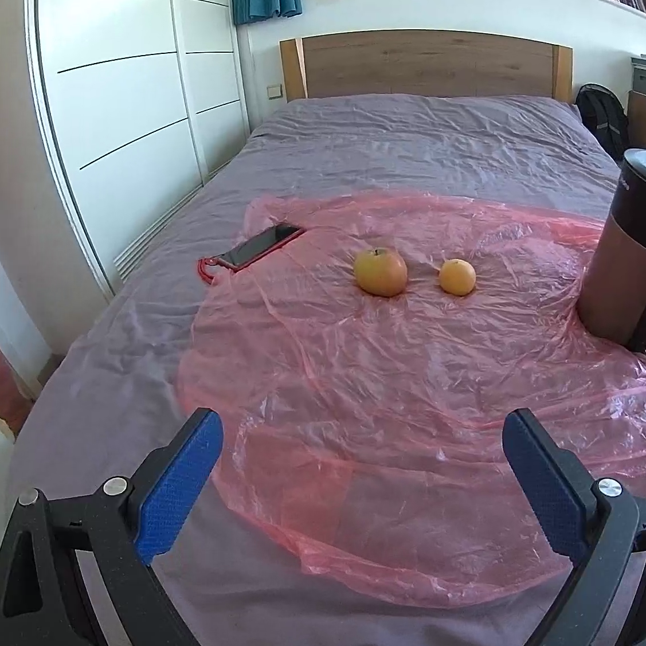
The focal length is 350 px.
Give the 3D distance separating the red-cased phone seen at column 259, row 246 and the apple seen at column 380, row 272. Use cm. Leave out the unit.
27.0
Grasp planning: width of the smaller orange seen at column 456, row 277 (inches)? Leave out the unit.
2.0
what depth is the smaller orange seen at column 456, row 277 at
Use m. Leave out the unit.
0.463
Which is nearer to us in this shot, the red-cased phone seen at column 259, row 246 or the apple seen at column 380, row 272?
apple
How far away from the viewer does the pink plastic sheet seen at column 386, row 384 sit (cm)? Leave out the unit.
35.5
